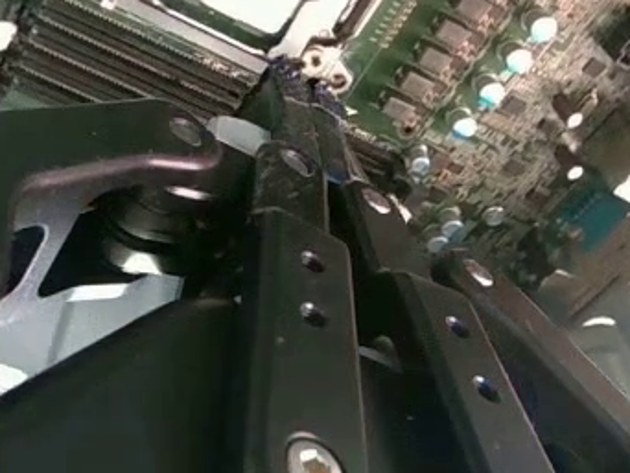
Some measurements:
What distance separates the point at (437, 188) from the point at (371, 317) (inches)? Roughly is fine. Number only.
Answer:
7
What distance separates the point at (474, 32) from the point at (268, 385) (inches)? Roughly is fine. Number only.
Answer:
8
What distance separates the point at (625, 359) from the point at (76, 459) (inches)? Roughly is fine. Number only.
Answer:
9
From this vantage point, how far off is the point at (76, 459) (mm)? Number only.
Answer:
62
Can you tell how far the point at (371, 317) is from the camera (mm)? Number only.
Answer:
104
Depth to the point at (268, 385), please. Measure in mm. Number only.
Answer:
70
